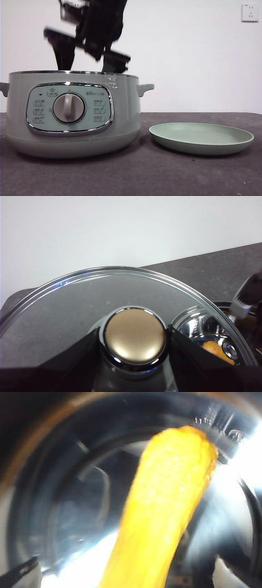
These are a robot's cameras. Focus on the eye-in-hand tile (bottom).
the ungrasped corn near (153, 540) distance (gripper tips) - 2.3 cm
